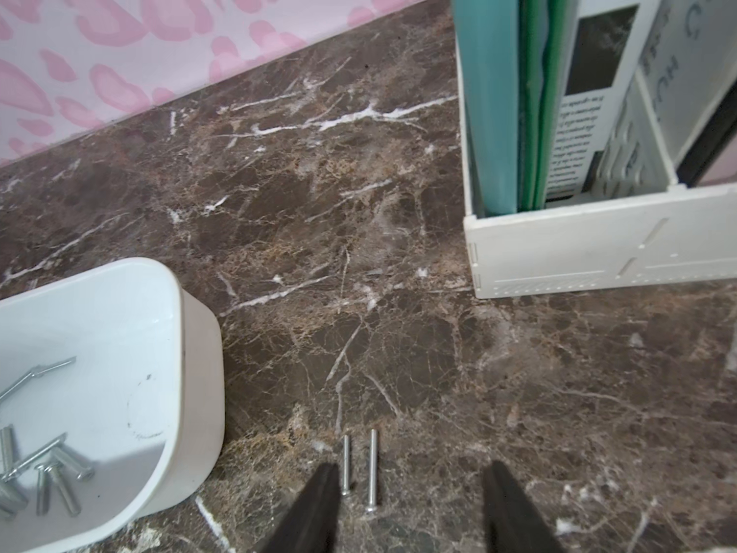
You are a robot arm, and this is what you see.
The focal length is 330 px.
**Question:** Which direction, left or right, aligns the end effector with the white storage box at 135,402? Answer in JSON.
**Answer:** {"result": "left"}

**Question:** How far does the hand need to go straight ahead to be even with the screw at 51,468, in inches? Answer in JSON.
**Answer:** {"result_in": 4.4}

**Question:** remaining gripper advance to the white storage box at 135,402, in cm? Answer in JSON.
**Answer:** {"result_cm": 13.7}

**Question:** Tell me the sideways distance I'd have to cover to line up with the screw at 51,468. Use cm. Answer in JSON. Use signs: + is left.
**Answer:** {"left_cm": 28.2}

